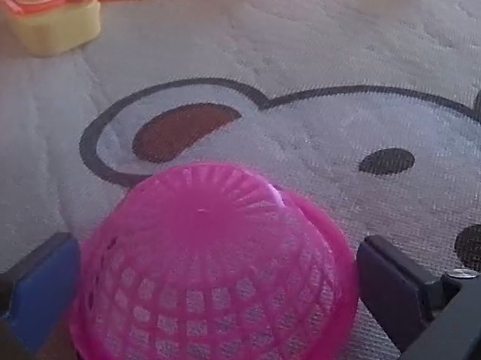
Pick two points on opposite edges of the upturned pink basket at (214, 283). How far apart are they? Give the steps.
True size ≈ 6.7 cm
Edge pixels: (76, 282), (357, 282)
Size in the image = 357 - 76 = 281 px
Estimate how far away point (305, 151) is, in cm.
20.5
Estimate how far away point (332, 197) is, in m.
0.188
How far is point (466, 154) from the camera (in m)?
0.202
